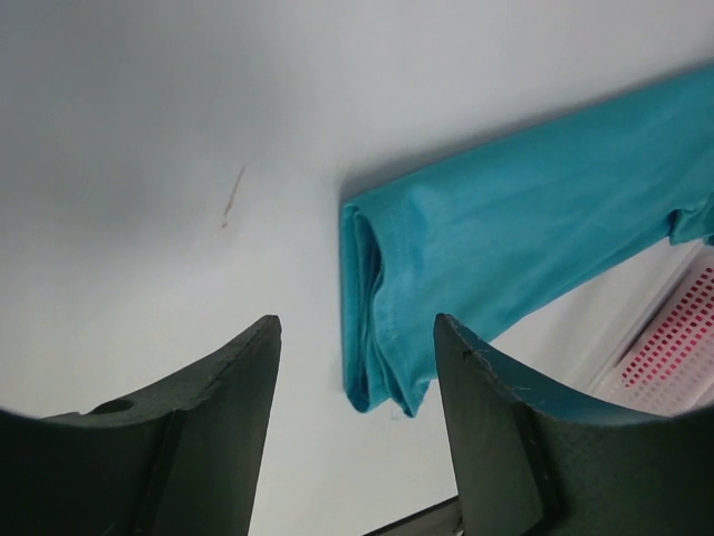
Operator: Should the end effector go left or right so it's aligned with the pinched teal cloth at (480, 237)?
1: left
2: right
Robot: 2
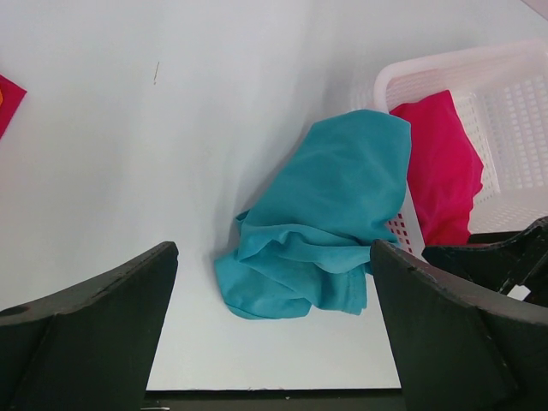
Operator: Should the end effector go left or right so it's aligned with the teal cloth at (301, 256)?
1: left
2: right
Robot: 2
